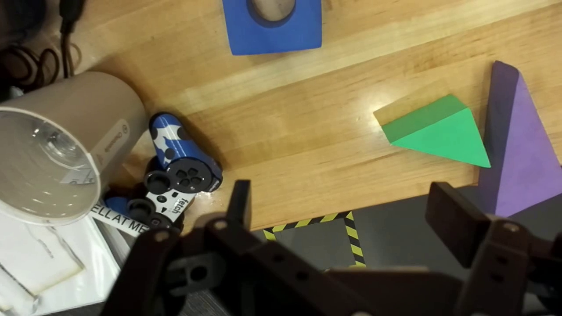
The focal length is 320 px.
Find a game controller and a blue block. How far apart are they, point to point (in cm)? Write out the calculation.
Game controller: at (184, 170), depth ≈ 31.9 cm
Blue block: at (276, 37), depth ≈ 26.1 cm
Difference in the image plane ≈ 14.4 cm
Depth difference = 31.9 - 26.1 = 5.8 cm
Total distance = sqrt(difference in the image plane^2 + depth difference^2) = sqrt(14.4^2 + 5.8^2) = 15.5 cm
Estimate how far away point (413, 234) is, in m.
1.718
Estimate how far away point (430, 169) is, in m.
0.356
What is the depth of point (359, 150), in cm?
34.8
